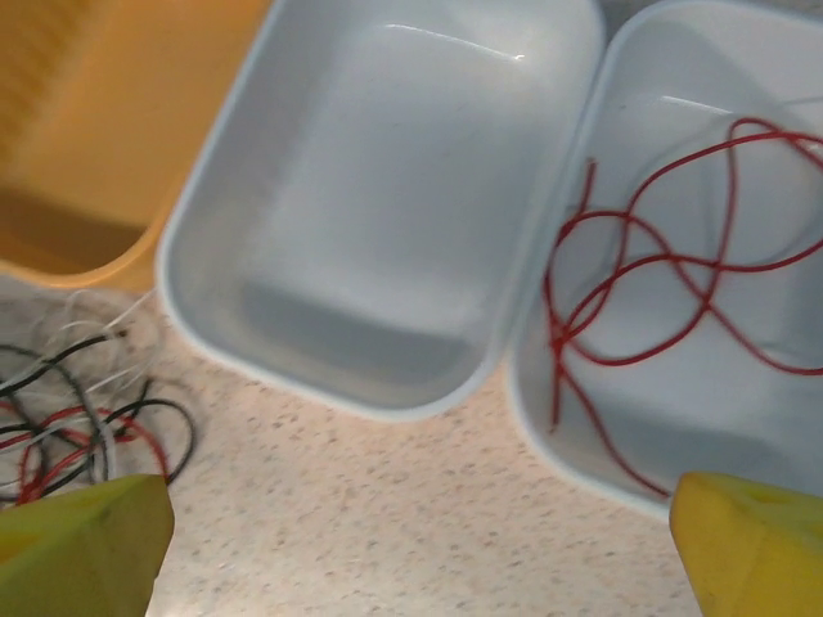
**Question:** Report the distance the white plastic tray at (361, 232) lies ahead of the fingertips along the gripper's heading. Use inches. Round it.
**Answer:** About 8 in along the axis.

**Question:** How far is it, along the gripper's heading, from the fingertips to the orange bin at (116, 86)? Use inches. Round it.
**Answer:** About 11 in, forward only.

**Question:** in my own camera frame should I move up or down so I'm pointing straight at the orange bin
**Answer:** Up, in the camera frame.

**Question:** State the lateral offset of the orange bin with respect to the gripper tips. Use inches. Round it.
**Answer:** For the orange bin: 8 in left.

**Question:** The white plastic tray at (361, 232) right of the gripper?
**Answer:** No

